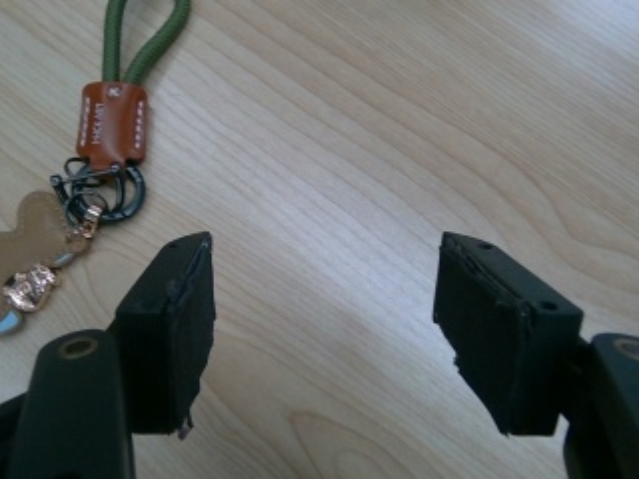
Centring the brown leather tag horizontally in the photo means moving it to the right.
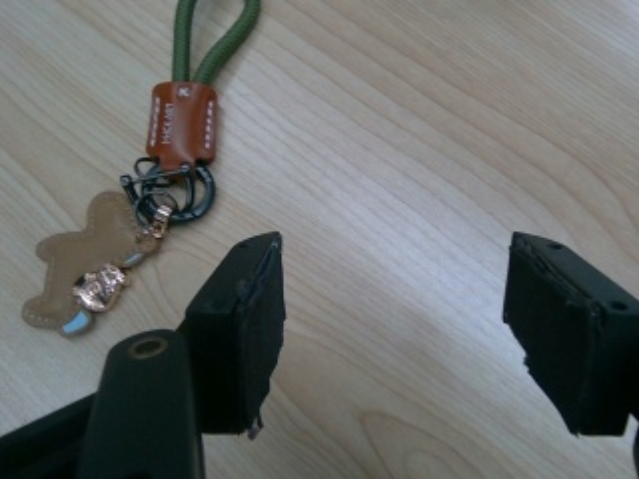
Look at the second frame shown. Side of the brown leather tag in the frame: left.
